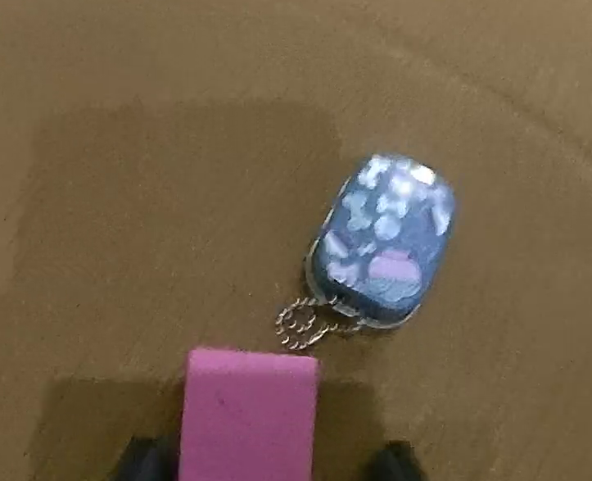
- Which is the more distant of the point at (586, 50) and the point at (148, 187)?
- the point at (586, 50)
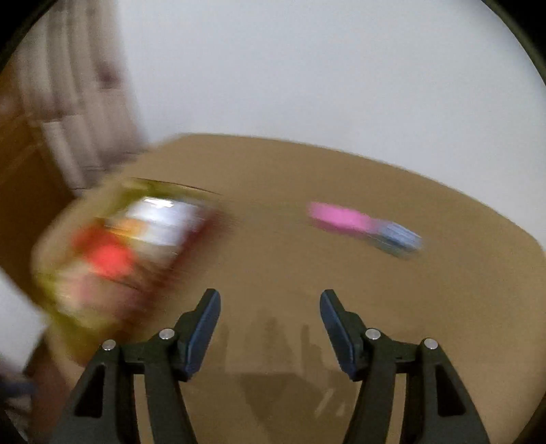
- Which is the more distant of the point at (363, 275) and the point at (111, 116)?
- the point at (111, 116)
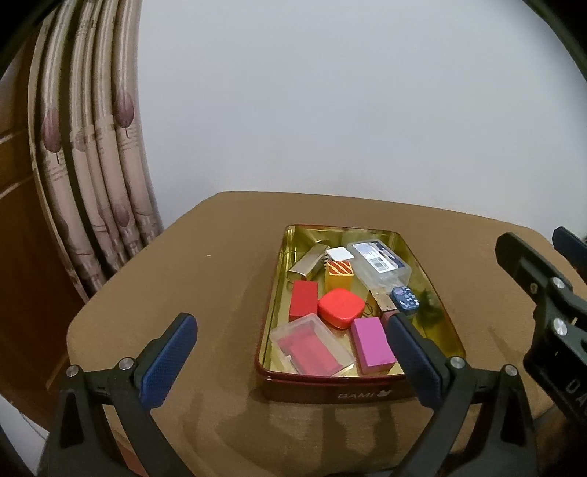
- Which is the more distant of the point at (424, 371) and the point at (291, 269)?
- the point at (291, 269)
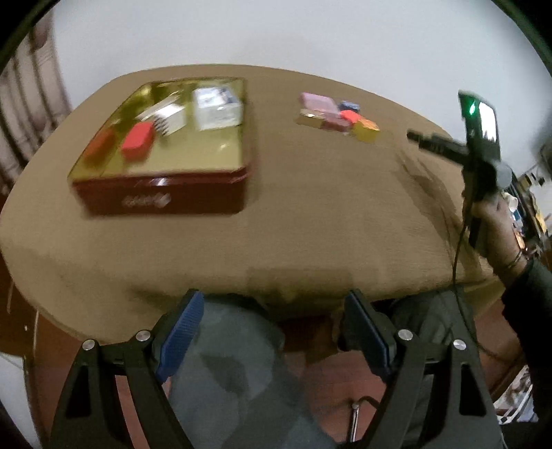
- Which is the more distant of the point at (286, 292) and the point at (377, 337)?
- the point at (286, 292)
